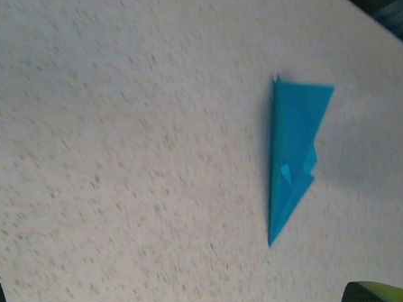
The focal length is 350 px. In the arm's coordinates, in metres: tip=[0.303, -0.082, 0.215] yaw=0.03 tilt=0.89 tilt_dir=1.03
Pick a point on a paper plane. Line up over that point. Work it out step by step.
Paper plane: at (290, 152)
Where the gripper would land: (22, 268)
Gap right in the image ≈ 0.272 m
Gap up in the image ≈ 0.124 m
Image right, in the arm's axes = (cos(yaw), sin(yaw)) = (cos(0.03), sin(0.03)) = (1.000, 0.030)
Image up, in the arm's axes = (-sin(yaw), cos(yaw)) = (-0.030, 1.000)
Move = gap right × image right + gap up × image up = 0.272 × (1.000, 0.030) + 0.124 × (-0.030, 1.000) = (0.268, 0.132) m
New position = tip + move = (0.303, -0.082) + (0.268, 0.132) = (0.571, 0.050) m
Distance to move = √(0.268² + 0.132²) = 0.299 m
Lined up before the move (within 0.02 m)? 0.299 ≥ 0.02, so no
